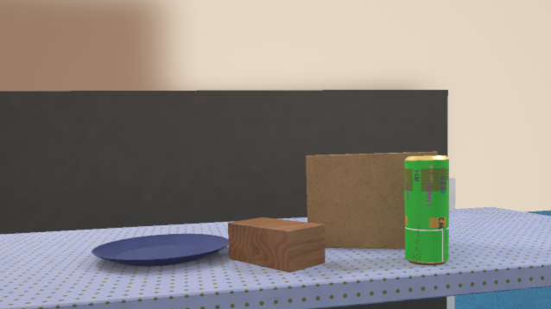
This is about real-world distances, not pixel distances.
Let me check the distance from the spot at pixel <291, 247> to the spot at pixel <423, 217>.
16.5 cm
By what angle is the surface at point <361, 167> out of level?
90°
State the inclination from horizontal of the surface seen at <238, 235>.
90°
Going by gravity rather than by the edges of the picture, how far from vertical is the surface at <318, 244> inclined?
0°
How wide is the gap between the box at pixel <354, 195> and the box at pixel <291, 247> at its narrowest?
6.3 cm
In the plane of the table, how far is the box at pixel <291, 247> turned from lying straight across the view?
47°
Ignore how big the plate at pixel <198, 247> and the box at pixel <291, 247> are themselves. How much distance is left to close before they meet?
0.7 cm
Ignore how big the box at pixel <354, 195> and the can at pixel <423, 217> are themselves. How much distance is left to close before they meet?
4.8 cm
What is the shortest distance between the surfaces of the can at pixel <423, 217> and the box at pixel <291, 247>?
10.2 cm
